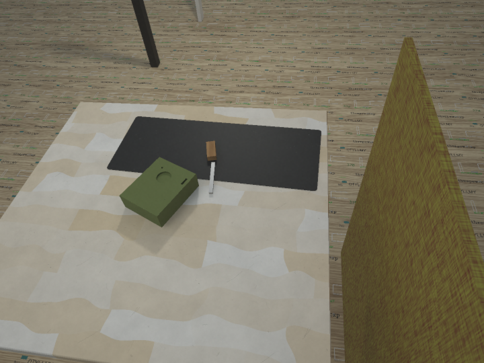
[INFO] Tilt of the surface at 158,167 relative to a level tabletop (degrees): 1°
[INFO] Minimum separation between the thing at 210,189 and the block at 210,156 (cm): 1.3 cm
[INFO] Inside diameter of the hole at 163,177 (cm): 4.0 cm
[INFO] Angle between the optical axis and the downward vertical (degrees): 40°
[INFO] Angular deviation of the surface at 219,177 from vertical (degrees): 89°
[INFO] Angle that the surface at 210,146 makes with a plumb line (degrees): 90°
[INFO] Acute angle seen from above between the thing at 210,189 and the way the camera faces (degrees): 5°
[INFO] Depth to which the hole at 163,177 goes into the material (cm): 0.6 cm
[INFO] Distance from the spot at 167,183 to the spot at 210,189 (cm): 11.6 cm
